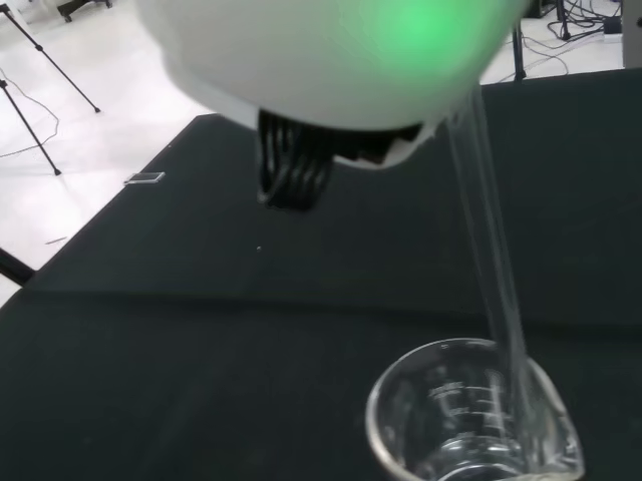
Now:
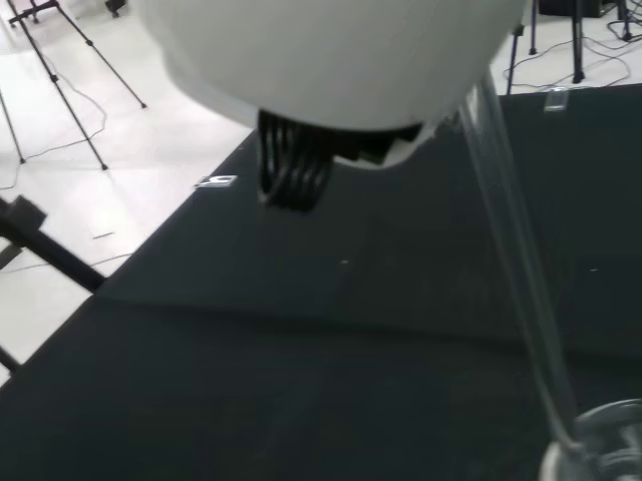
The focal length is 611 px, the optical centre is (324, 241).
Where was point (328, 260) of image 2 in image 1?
[243, 246]
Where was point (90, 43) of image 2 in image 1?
[40, 49]
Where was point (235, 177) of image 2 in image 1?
[162, 174]
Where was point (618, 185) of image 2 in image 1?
[501, 171]
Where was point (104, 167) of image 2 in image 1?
[57, 172]
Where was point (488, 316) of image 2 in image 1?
[377, 289]
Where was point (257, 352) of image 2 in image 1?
[171, 331]
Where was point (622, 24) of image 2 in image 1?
[560, 24]
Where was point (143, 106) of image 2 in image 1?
[97, 111]
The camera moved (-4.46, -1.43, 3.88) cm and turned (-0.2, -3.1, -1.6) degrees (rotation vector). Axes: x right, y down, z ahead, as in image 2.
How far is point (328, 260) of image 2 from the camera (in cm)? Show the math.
In image 1: (243, 246)
Lens distortion: small
With the camera's turn undone = (243, 246) rotated by (0.2, 3.1, 1.6) degrees = (276, 242)
Disparity in x = 276 - 328 = -52 px
Pixels from centre = 276 - 324 = -48 px
Depth = (focal length * move right - pixels from centre * move ahead) / disparity = (611 * (-4.46) - (-48) * 3.88) / (-52) = (-2725.06 - (-186.24)) / (-52) = -2538.82 / (-52) = 48.8 cm
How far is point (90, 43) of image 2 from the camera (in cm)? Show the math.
In image 1: (40, 49)
Lens distortion: small
With the camera's turn undone = (40, 49) rotated by (0.2, 3.1, 1.6) degrees = (84, 44)
Disparity in x = 84 - 90 = -6 px, too small to triangulate
Depth ~ 335.6 cm
